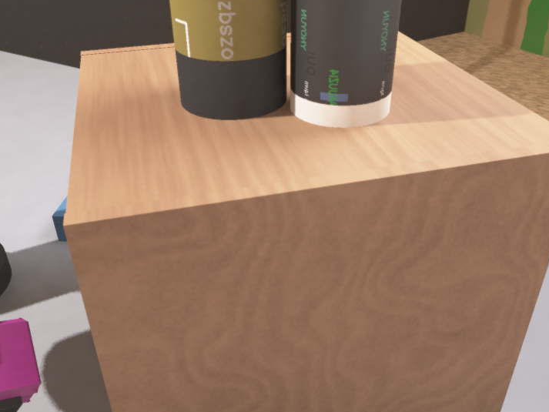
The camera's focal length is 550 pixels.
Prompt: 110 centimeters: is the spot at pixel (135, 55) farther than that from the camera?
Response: no

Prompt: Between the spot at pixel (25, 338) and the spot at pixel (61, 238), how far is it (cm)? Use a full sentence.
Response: The spot at pixel (61, 238) and the spot at pixel (25, 338) sit about 35.7 centimeters from each other.

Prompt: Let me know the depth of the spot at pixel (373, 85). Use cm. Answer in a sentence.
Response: The distance from the camera to the spot at pixel (373, 85) comes out to 34.1 centimeters.

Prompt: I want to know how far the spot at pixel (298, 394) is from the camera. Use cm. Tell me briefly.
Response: The spot at pixel (298, 394) sits 37.7 centimeters from the camera.

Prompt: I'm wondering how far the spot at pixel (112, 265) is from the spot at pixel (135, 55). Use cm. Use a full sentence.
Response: The spot at pixel (135, 55) and the spot at pixel (112, 265) sit about 25.9 centimeters from each other.

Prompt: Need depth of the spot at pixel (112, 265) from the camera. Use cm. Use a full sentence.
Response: The camera sees the spot at pixel (112, 265) at a depth of 28.1 centimeters.

